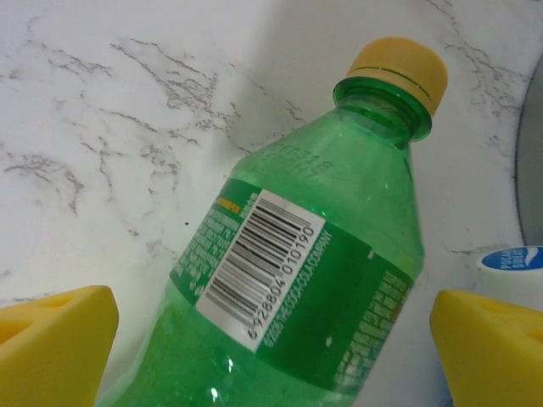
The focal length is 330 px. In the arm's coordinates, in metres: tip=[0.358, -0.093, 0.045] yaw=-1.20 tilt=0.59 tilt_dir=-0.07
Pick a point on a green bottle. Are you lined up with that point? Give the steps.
Green bottle: pixel (297, 280)
Where the gripper would land: (273, 305)
Error right in the picture ≈ 0.000 m
Error up in the picture ≈ 0.012 m
Picture right, in the arm's axes = (cos(yaw), sin(yaw)) = (cos(-1.20), sin(-1.20)) = (0.362, -0.932)
Picture up, in the arm's axes = (-sin(yaw), cos(yaw)) = (0.932, 0.362)
Move = error right · picture right + error up · picture up = 0.000 · (0.362, -0.932) + 0.012 · (0.932, 0.362) = (0.011, 0.004) m
Target = tip + move = (0.358, -0.093) + (0.011, 0.004) = (0.369, -0.089) m
Distance to move = √(0.011² + 0.004²) = 0.012 m
Lined up (within 0.02 m)? 0.012 < 0.02, so yes
